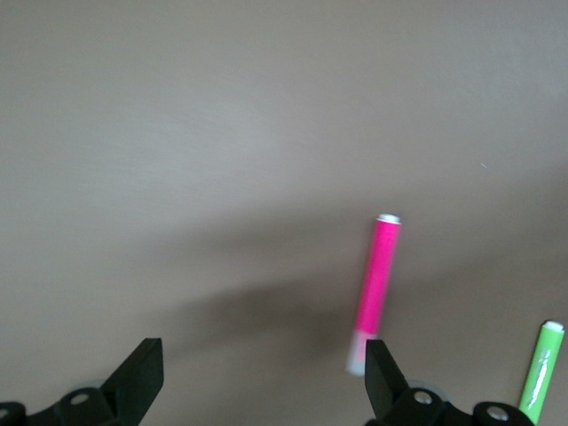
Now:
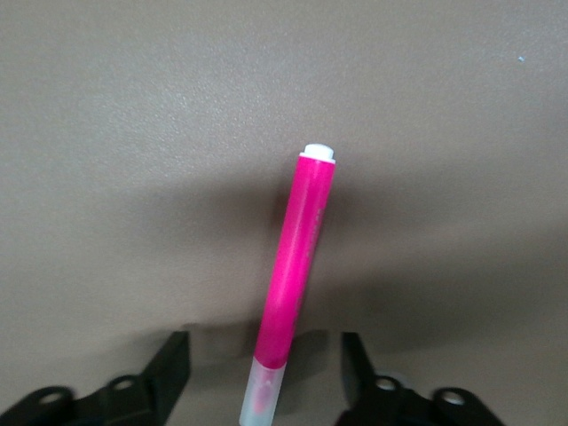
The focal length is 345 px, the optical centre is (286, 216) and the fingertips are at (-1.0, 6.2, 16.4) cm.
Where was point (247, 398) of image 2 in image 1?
[353, 351]
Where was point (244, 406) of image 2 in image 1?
[351, 355]
